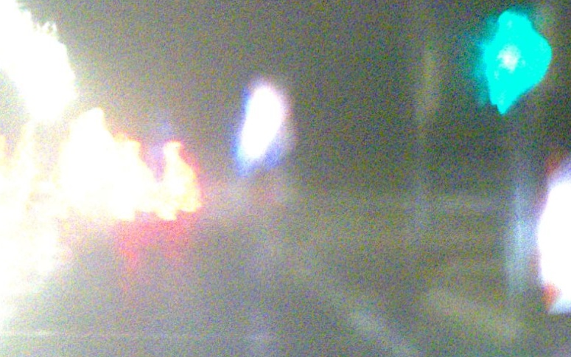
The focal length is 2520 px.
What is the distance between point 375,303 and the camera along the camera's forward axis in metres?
24.4

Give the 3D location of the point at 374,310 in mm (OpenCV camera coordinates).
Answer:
(850, 1248, 24215)

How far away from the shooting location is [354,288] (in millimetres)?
27952

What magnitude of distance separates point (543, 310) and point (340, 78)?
41.5 meters

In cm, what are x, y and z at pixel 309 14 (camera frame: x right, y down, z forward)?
(60, -416, 6473)

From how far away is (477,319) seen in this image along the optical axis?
23.3 meters

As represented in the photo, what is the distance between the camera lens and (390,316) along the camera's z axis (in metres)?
23.1

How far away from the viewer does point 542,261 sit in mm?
23384

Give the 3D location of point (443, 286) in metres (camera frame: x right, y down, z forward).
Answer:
(1.46, 0.99, 23.36)

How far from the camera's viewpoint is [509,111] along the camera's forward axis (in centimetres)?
2341

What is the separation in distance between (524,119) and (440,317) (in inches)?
78.2

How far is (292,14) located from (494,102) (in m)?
41.4

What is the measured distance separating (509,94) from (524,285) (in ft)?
5.78

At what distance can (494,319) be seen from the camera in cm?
2335

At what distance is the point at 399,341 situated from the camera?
20.1m

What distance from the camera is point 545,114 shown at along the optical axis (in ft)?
88.2

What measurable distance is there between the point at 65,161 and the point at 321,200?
16.9 metres
